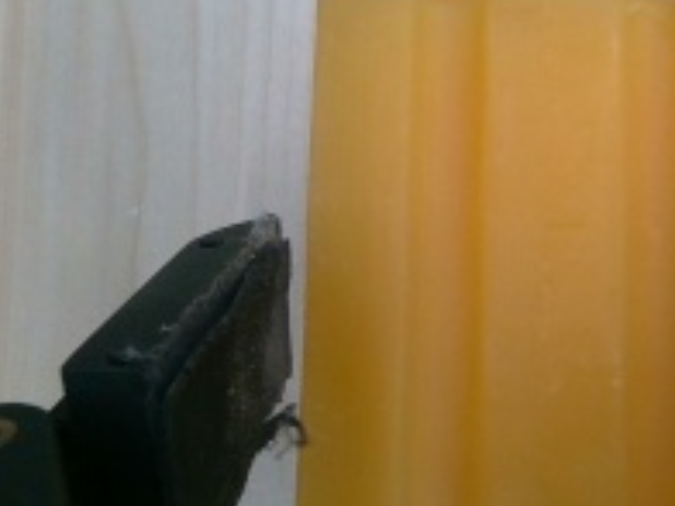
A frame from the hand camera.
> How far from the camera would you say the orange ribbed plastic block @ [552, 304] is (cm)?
9.9 cm
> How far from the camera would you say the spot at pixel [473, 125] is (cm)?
10.4 cm
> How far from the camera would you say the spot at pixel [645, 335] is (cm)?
9.6 cm
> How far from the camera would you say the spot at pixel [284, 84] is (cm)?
20.3 cm
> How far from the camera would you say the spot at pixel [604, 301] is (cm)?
9.8 cm
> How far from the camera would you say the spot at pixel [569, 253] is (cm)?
9.9 cm
